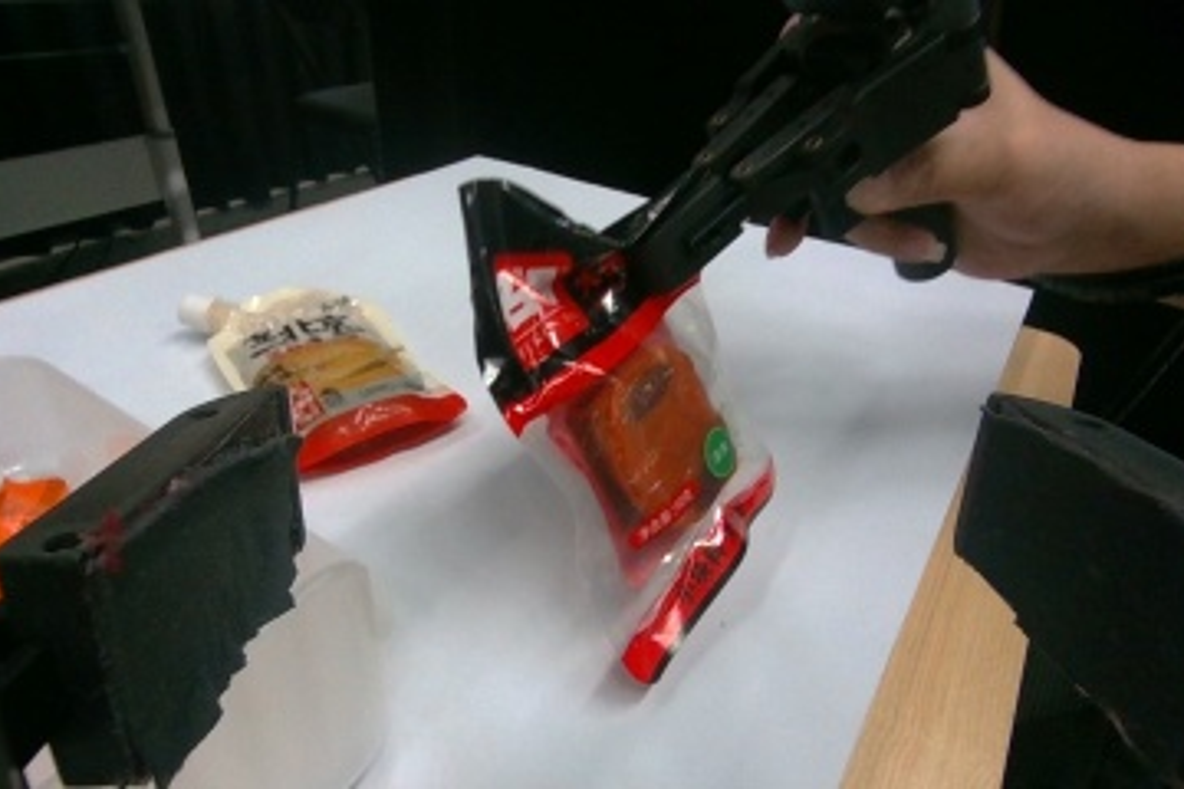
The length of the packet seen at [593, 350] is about 0.144 meters.
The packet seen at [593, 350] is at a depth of 0.216 meters.
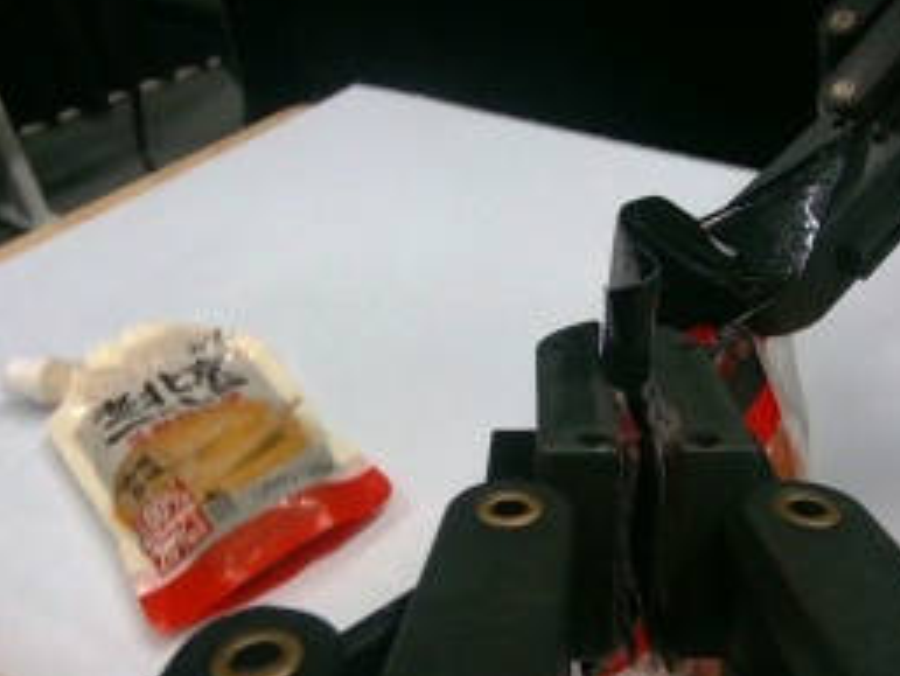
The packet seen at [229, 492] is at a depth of 0.274 meters.
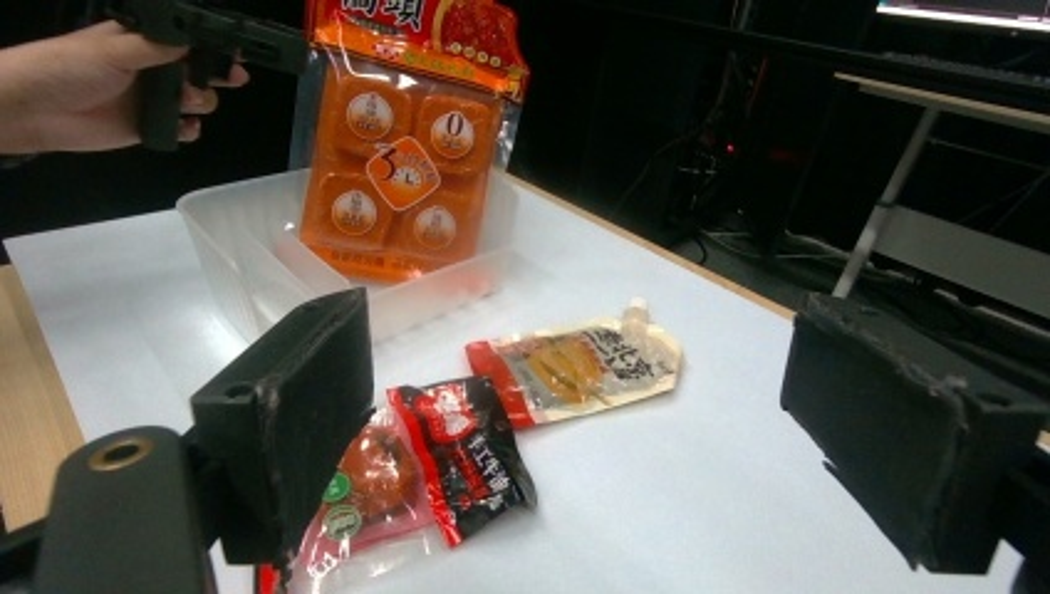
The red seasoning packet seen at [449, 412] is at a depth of 0.344 meters.
